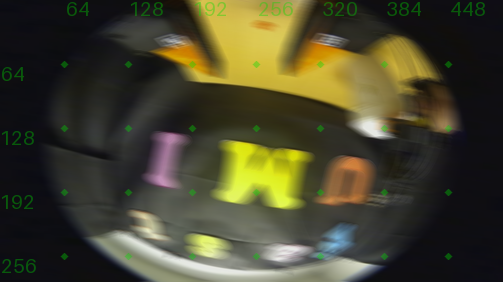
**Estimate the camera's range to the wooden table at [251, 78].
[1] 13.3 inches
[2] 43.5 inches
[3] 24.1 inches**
3

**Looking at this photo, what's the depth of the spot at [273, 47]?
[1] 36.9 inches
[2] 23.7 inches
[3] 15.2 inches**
3

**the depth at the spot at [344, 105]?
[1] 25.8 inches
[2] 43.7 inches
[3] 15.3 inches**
1

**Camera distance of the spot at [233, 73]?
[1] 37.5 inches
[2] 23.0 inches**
2

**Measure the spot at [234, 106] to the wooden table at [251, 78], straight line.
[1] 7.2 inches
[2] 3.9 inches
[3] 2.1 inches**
1

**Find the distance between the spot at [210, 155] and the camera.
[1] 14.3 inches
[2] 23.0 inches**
2

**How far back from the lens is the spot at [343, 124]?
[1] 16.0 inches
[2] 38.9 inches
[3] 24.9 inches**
3

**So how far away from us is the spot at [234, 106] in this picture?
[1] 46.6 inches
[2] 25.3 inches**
2

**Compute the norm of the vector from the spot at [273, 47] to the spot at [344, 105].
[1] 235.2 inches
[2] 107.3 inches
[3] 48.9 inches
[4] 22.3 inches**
4

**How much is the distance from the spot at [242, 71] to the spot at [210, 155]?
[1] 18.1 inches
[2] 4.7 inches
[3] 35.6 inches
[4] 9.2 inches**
1

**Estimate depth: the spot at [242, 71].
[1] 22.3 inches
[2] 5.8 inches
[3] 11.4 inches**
1

